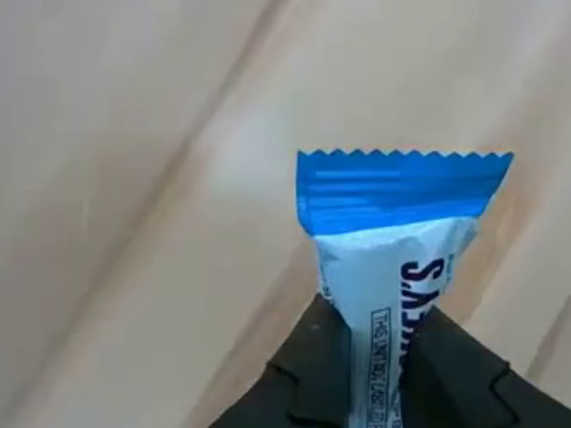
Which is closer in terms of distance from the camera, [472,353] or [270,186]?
[472,353]

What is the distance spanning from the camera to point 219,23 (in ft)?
0.653

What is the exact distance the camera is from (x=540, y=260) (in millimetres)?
252

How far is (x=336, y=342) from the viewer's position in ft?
0.273

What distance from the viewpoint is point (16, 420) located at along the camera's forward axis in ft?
0.628

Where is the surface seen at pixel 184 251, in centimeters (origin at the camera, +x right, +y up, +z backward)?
(-3.6, -1.4, -20.3)

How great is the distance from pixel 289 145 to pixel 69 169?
77 millimetres

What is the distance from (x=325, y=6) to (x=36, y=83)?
10.5 centimetres

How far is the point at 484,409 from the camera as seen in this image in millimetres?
63

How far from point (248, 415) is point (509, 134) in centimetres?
21.3

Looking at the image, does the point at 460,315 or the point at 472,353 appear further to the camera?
the point at 460,315

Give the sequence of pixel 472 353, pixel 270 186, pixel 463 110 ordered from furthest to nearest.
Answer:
pixel 463 110, pixel 270 186, pixel 472 353

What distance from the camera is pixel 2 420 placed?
0.190 m

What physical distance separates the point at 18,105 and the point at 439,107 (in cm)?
15.6

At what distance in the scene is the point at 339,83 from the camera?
214 millimetres

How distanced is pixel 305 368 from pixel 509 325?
205 mm

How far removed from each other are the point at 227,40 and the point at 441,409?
160mm

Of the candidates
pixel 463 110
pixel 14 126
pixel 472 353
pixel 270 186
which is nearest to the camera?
pixel 472 353

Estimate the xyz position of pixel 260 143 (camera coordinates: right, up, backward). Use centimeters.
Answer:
(-0.9, 2.6, -20.7)

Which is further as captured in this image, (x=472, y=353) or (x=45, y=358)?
(x=45, y=358)

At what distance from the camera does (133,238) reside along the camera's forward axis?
0.647ft

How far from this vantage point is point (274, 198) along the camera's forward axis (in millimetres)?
211

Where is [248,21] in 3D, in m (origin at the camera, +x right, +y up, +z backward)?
(-0.013, 0.069, -0.202)
